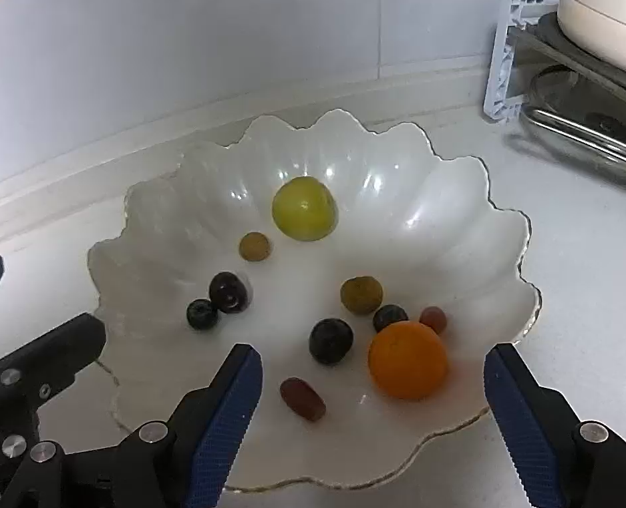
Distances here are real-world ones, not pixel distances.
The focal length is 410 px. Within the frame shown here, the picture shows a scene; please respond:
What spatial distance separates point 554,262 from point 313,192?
19.9cm

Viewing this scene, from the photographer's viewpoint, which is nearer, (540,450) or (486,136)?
(540,450)

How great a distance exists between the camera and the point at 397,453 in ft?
0.546

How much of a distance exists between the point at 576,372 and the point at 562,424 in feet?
0.669

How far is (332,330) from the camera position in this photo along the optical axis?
0.788ft

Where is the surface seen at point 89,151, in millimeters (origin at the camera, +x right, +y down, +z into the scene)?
(-233, -101, 370)

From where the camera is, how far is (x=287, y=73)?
382mm

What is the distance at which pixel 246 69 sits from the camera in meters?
0.366

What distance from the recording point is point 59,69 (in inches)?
11.86

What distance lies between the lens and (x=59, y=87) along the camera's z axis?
0.314 meters

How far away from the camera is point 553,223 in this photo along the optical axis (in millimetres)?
316

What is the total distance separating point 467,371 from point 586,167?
0.302m

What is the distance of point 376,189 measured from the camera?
0.317m

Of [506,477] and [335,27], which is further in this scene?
[335,27]

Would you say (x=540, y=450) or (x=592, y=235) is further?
(x=592, y=235)

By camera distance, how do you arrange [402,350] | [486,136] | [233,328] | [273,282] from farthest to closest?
[486,136] → [273,282] → [233,328] → [402,350]

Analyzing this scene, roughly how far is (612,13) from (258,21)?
30.9 centimetres

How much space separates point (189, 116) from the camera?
382 mm

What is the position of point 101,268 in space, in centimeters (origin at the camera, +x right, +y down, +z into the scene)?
(-14.2, 1.1, 25.0)

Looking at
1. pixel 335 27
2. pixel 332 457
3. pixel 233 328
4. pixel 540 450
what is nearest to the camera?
pixel 540 450

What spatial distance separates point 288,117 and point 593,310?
33.3 cm

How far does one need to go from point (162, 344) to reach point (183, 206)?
11.0 centimetres

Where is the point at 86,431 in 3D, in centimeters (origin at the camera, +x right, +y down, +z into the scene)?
(-16.4, 12.4, 24.0)
